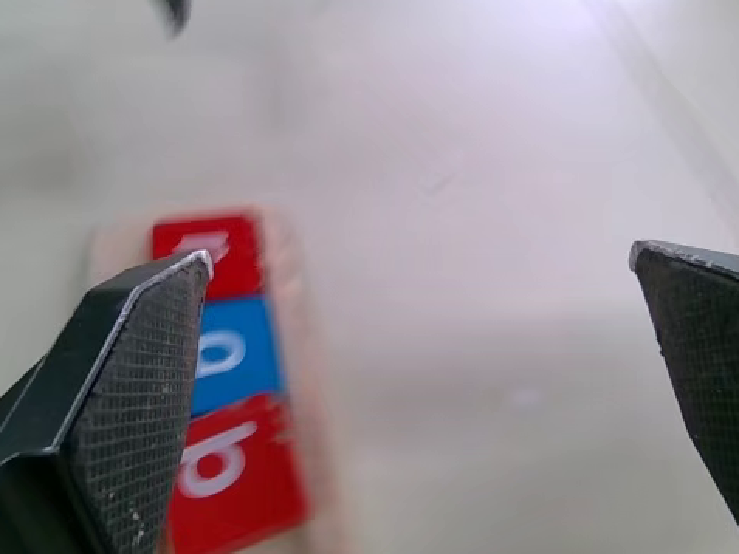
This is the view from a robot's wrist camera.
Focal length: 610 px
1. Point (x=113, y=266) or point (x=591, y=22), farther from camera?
Point (x=591, y=22).
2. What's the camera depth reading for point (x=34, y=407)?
6.0 cm.
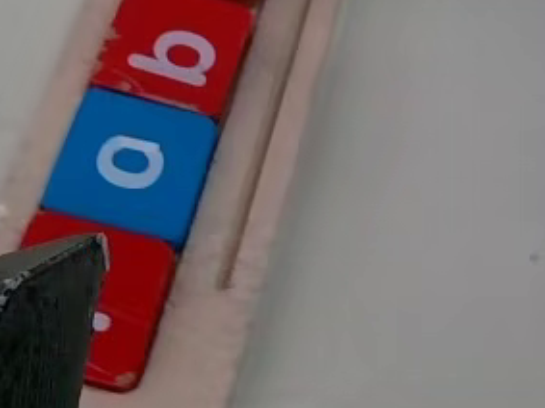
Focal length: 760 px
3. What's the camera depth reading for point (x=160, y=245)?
15.9 cm.
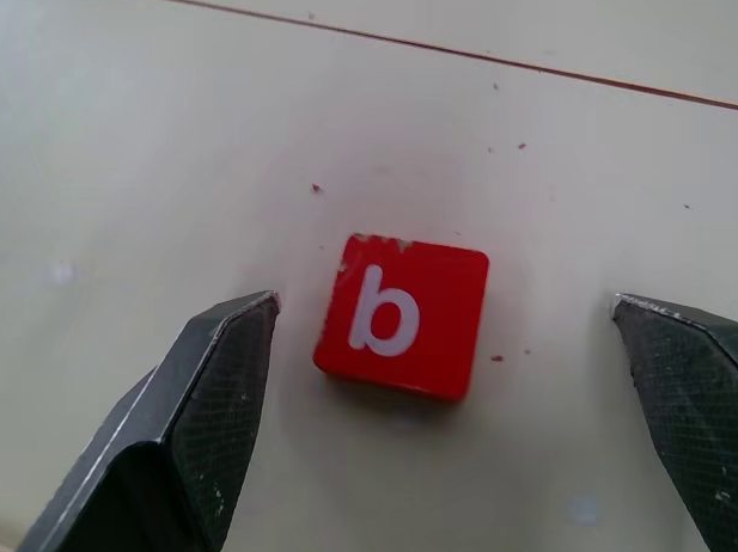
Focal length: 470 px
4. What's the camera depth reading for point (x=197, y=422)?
6.4 cm.
